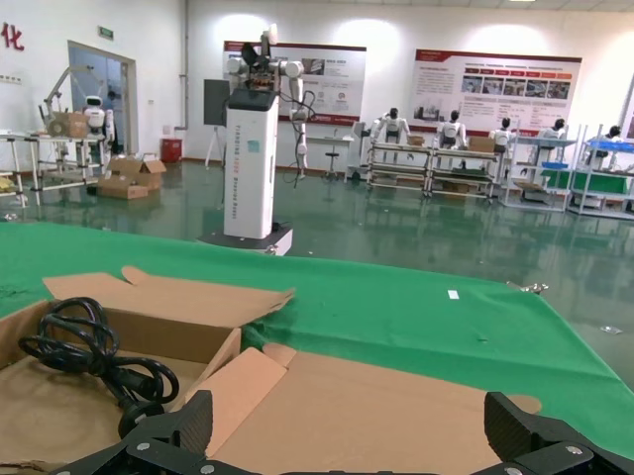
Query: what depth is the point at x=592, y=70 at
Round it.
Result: It's about 575 centimetres away.
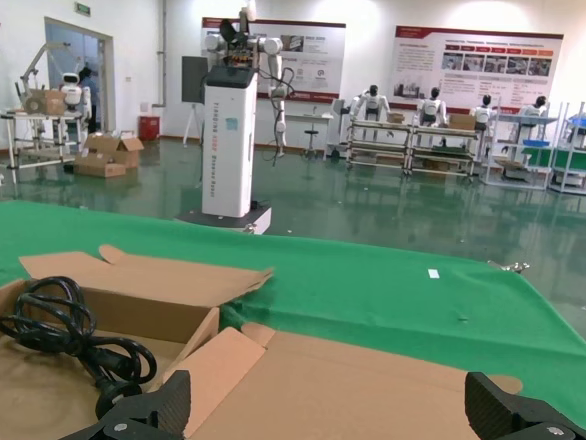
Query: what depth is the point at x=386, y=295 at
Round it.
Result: It's about 61 centimetres away.
